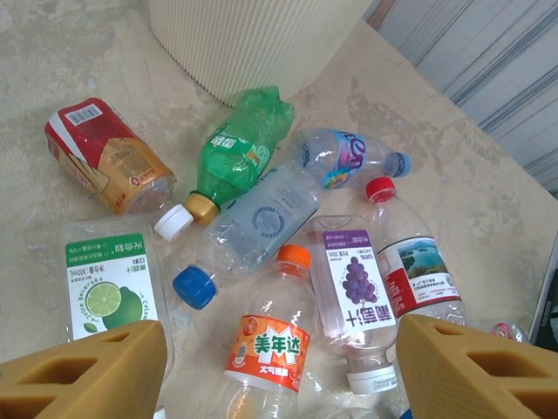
How far is the grape-labelled bottle near (358, 298) from where the picture was taken? Measure in millimetres. Format: JSON
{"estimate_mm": 304}

How far is the orange-labelled bottle near (270, 345) from where the picture was taken? Measure in millimetres. Format: JSON
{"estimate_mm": 240}

How far is the point at (118, 280) from where the picture was taken? Measure in millimetres. Format: JSON
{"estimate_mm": 240}

How far is the point at (376, 15) from where the picture was taken? Measure in millimetres. Format: JSON
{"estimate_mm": 665}

How far is the lime-labelled bottle near (104, 289) from where the picture was taken? Measure in millimetres. Format: JSON
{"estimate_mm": 235}

